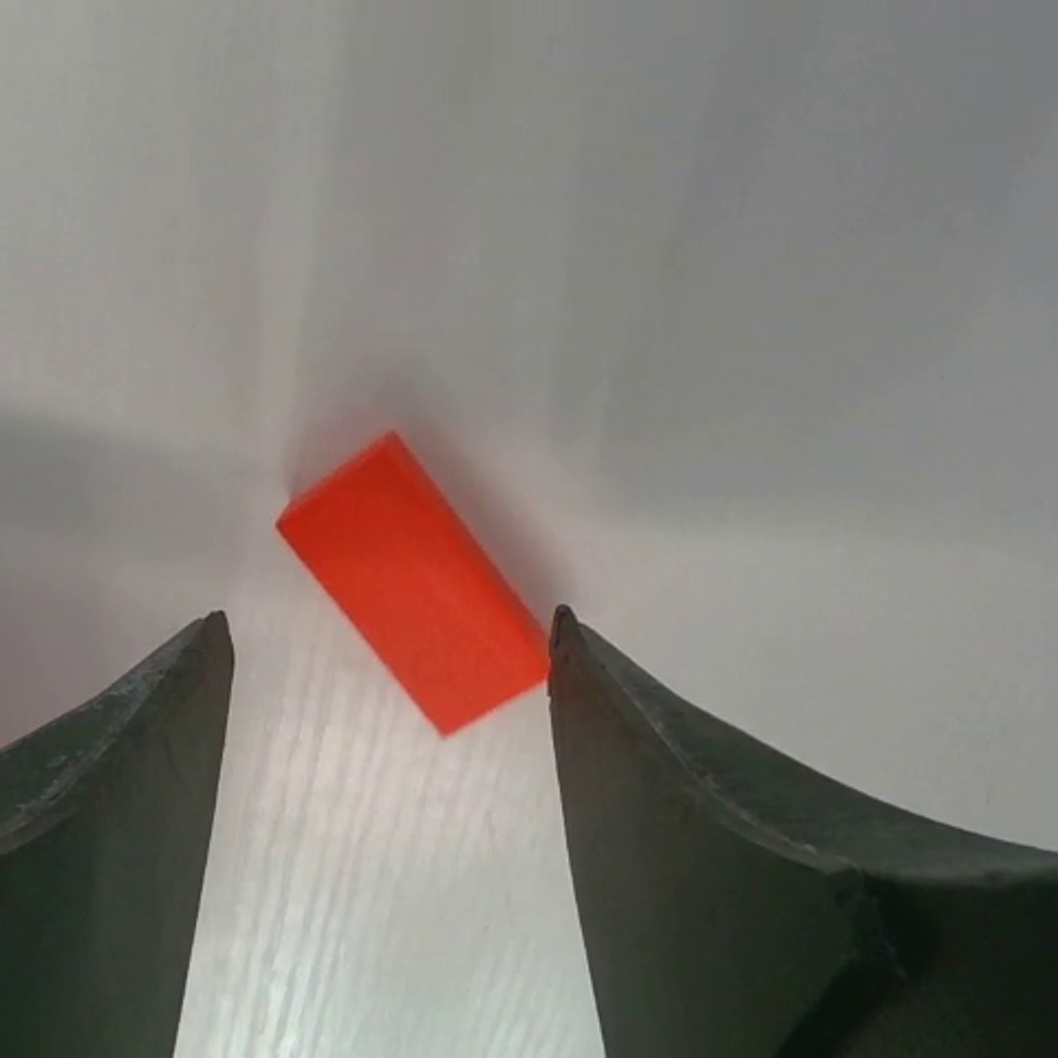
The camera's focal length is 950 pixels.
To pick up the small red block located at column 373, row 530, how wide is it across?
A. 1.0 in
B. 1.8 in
A

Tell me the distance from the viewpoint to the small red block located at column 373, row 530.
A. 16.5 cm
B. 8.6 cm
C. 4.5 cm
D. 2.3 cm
A

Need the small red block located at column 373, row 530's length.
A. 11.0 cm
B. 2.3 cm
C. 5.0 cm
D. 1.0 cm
C

